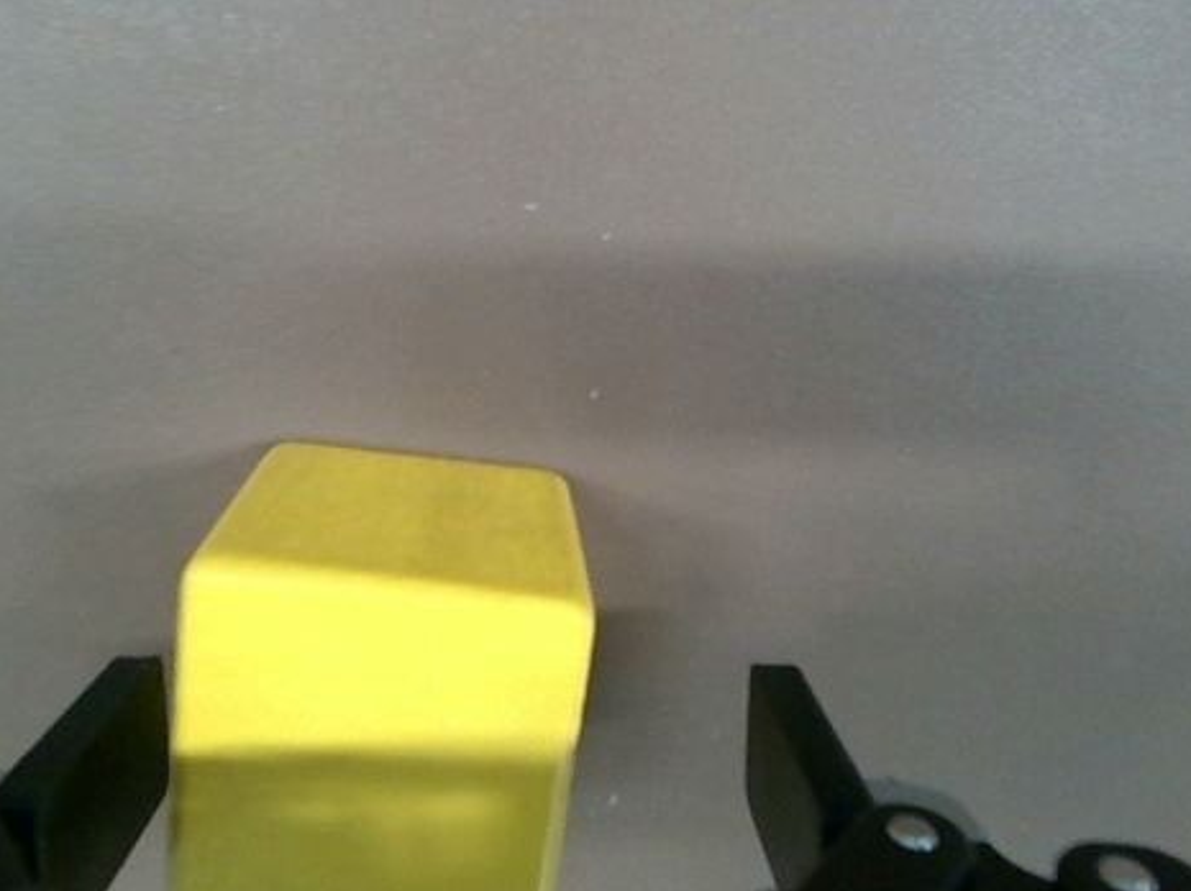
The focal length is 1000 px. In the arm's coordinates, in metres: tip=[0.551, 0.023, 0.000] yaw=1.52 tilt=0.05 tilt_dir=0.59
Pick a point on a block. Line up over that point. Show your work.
Block: pixel (388, 661)
Going straight down, the gripper lands at: (466, 689)
Error right in the picture ≈ -0.007 m
Error up in the picture ≈ 0.027 m
Picture right, in the arm's axes = (cos(yaw), sin(yaw)) = (cos(1.52), sin(1.52)) = (0.051, 0.999)
Picture up, in the arm's axes = (-sin(yaw), cos(yaw)) = (-0.999, 0.051)
Move = error right · picture right + error up · picture up = -0.007 · (0.051, 0.999) + 0.027 · (-0.999, 0.051) = (-0.027, -0.006) m
Target = tip + move = (0.551, 0.023) + (-0.027, -0.006) = (0.524, 0.017) m
Distance to move = √((-0.027)² + (-0.006)²) = 0.028 m
Lined up before the move (within 0.02 m)? 0.028 ≥ 0.02, so no
